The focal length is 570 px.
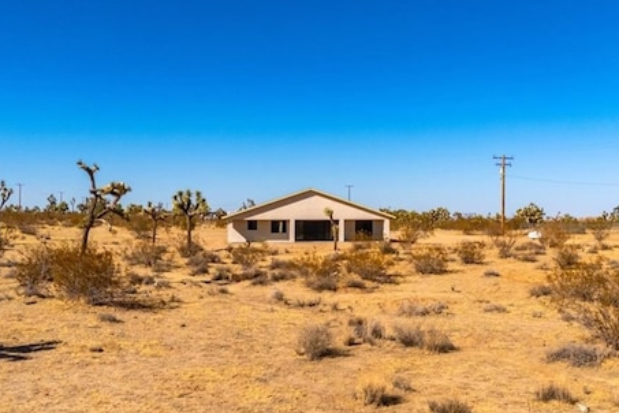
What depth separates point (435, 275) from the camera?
2288cm

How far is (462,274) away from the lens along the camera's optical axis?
23.0m

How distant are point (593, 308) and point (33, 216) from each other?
2655 inches

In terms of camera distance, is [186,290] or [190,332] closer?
[190,332]

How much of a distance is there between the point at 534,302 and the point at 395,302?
396 cm

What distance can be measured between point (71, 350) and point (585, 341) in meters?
9.46

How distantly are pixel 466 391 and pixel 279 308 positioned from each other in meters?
7.98

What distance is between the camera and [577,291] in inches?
590

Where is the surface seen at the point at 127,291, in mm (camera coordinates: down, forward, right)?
(2427, 16486, -5141)

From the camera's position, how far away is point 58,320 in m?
12.8

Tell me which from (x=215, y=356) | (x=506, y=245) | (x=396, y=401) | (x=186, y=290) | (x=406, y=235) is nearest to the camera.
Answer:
(x=396, y=401)

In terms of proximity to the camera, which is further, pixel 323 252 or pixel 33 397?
pixel 323 252

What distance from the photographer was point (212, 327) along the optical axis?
12525 mm

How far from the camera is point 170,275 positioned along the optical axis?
2231 cm

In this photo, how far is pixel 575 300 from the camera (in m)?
15.0

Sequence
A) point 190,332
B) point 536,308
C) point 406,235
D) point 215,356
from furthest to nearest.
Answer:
point 406,235 → point 536,308 → point 190,332 → point 215,356

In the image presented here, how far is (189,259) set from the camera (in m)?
27.8

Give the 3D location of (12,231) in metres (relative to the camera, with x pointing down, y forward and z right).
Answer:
(2.01, 46.28, -23.38)

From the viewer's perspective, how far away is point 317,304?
15.9m

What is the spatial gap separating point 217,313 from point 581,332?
828cm

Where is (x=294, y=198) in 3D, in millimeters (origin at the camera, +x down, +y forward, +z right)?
(-555, 43485, -1113)

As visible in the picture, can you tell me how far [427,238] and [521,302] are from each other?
33274mm

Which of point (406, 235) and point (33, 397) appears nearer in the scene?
point (33, 397)
